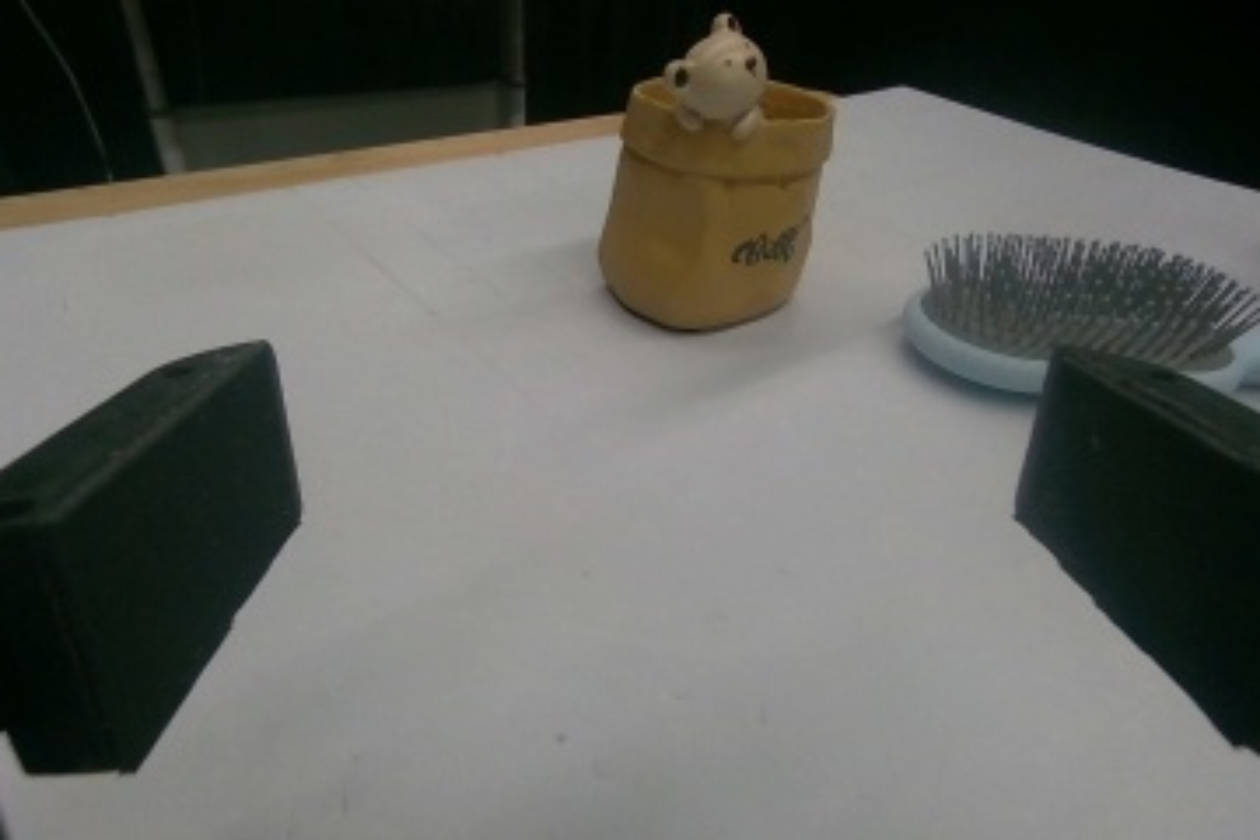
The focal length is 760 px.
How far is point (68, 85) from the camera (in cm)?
130.7
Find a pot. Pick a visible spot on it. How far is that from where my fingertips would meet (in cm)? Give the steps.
Where the fingertips would meet: at (654, 388), depth ≈ 10.8 cm
Pot: at (719, 201), depth ≈ 25.9 cm
Ahead = object depth - fingertip depth = 25.9 - 10.8 = 15.1 cm
Right of the fingertips ≈ 2.9 cm
Down from the fingertips ≈ -7.1 cm
Straight-line distance = √(ahead² + right² + down²) = √(15.1² + 2.9² + (-7.1)²) = 16.9 cm
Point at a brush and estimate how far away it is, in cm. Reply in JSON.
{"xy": [1086, 306], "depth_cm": 27.0}
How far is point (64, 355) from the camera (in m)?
0.25
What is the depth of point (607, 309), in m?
0.30
